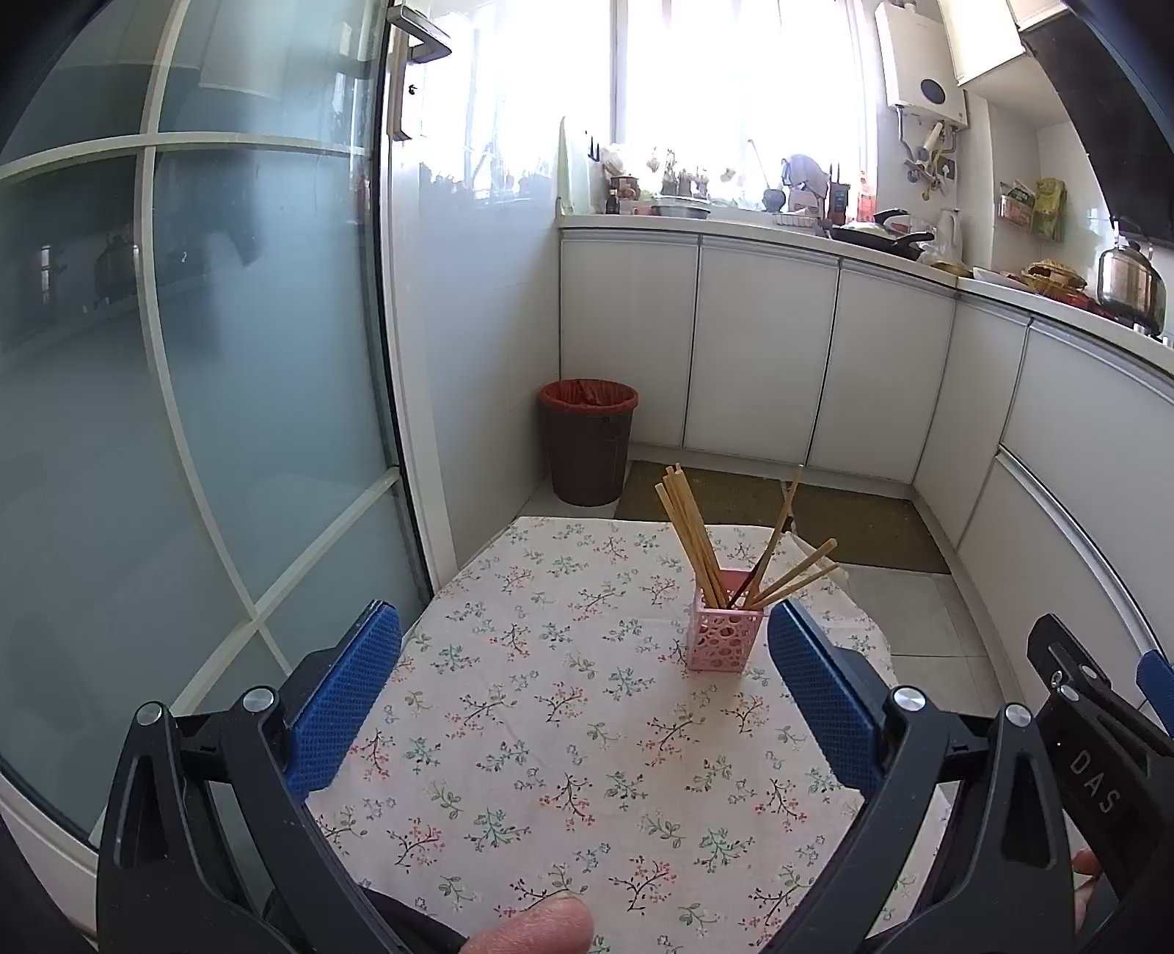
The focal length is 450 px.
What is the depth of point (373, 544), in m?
0.476
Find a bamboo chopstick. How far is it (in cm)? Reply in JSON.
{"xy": [670, 508], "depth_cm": 46.2}
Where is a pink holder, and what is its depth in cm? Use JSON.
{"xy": [723, 637], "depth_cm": 45.3}
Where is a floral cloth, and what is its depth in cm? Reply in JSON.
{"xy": [540, 746], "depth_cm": 39.6}
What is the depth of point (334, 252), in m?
0.341
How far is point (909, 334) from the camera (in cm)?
102.4
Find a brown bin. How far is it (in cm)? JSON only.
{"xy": [585, 412], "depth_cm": 111.2}
